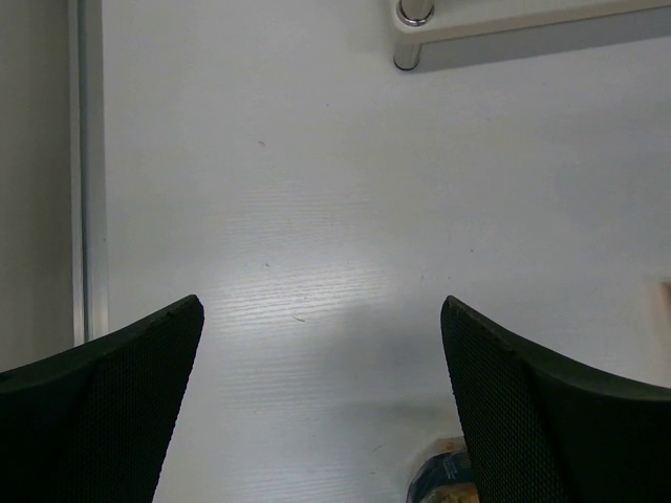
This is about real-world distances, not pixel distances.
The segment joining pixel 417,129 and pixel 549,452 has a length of 13.9 inches.
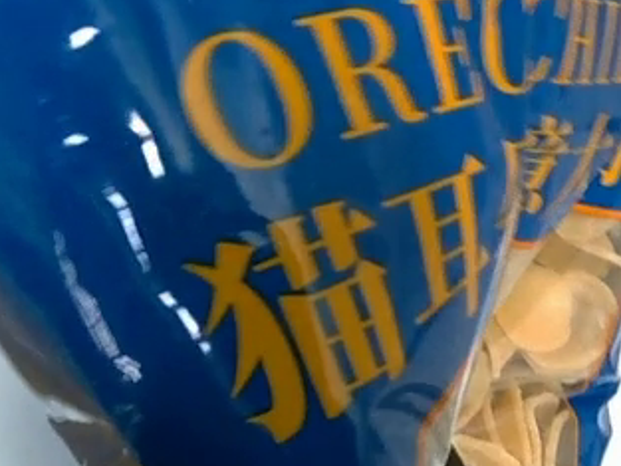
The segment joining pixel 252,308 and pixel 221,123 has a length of 0.7 inches.
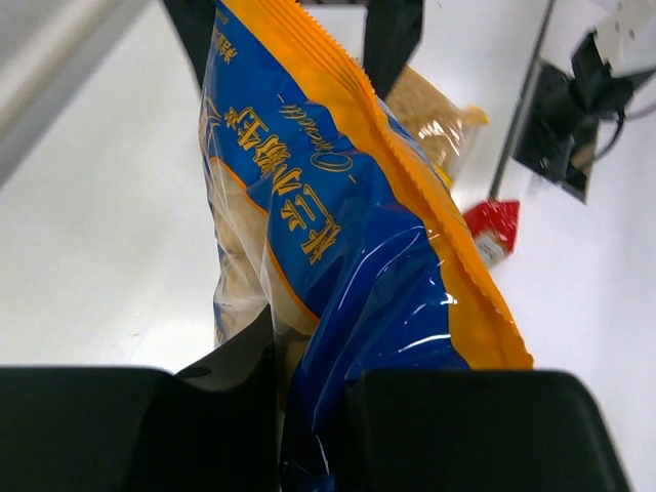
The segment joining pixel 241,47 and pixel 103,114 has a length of 14.2 inches.
